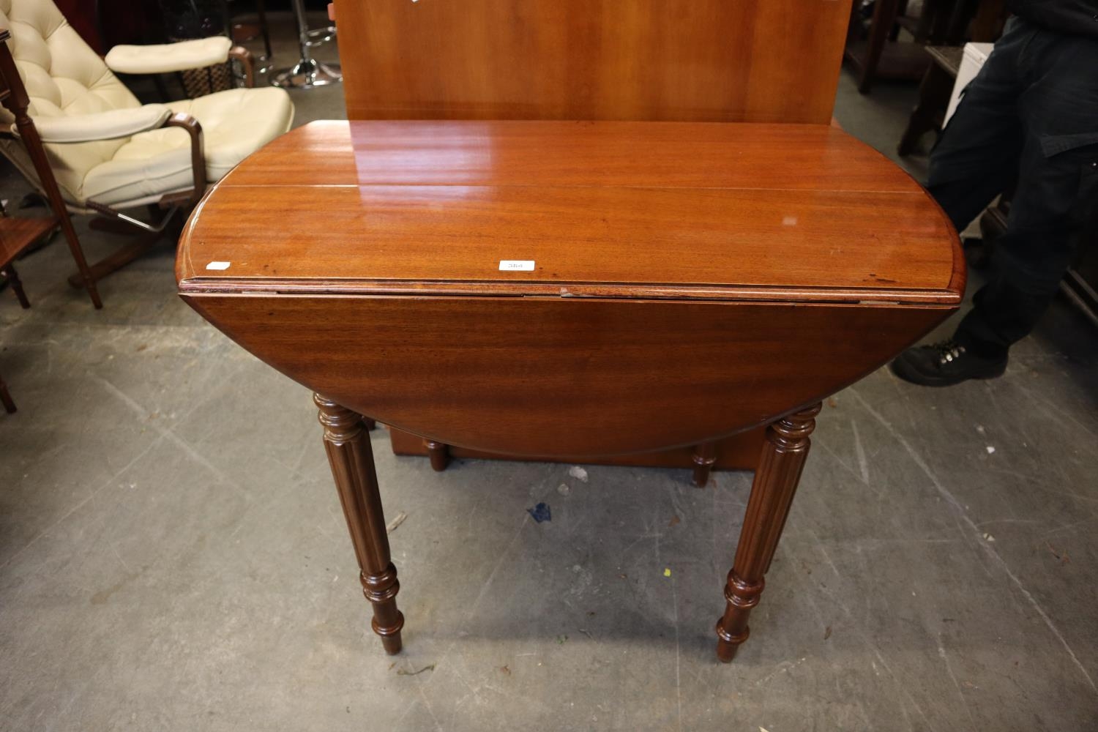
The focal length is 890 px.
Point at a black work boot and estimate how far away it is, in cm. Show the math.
Pixel: (946, 364)
Edge pixels: (891, 364), (1006, 364)
Apparent size = 1006 - 891 = 115 px
Actual size ≈ 27.1 cm
Distance from the camera = focal length · actual size / apparent size = 890 · 27.1 / 115 = 209.7 cm
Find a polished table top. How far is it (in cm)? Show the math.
Pixel: (572, 292)
Edge pixels: (182, 292), (957, 298)
Apparent size = √((957 - 182)² + (298 - 292)²) = 775 px
Actual size ≈ 106.6 cm
Distance from the camera = focal length · actual size / apparent size = 890 · 106.6 / 775 = 122.4 cm
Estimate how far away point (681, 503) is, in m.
1.81
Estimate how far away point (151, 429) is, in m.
1.99
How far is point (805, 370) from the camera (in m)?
1.18
